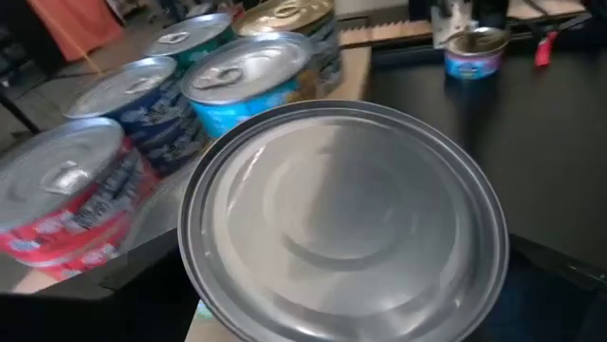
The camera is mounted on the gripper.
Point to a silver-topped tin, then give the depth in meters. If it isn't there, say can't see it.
(341, 218), 0.083 m
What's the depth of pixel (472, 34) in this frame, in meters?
0.479
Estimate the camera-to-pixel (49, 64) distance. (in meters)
3.602
